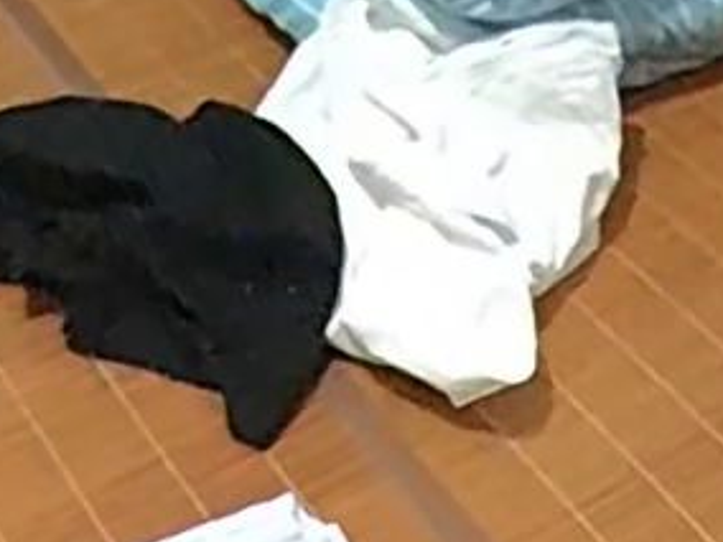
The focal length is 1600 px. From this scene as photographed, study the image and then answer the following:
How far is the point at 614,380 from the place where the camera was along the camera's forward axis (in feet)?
3.965

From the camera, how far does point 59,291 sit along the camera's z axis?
1.284 m

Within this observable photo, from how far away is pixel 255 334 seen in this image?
1.252 meters

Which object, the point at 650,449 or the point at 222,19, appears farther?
the point at 222,19

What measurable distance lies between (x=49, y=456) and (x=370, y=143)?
350 mm

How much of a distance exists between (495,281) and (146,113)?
1.309 feet

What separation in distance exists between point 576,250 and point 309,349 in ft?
0.752

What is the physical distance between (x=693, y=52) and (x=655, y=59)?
0.040 m

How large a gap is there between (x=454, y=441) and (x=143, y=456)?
230mm

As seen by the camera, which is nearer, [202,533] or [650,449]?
[202,533]

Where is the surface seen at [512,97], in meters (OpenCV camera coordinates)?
(0.122, -0.139, 1.281)

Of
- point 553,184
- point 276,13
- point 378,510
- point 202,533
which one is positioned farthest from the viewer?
point 276,13

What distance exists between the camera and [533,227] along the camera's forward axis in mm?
1244

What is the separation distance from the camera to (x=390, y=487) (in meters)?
1.146

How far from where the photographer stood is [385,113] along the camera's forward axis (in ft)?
4.238

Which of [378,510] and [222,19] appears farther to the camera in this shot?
[222,19]

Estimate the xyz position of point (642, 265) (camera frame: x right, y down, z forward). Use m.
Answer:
(0.229, -0.004, 1.296)

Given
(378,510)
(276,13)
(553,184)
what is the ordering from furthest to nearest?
(276,13) → (553,184) → (378,510)

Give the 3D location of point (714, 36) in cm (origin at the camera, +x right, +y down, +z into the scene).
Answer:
(31.9, -21.2, 143.9)

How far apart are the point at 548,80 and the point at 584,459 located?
0.318 meters

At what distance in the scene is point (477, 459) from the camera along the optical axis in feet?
3.797

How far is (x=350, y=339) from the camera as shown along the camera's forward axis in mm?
1208

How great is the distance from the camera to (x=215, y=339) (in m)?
1.252
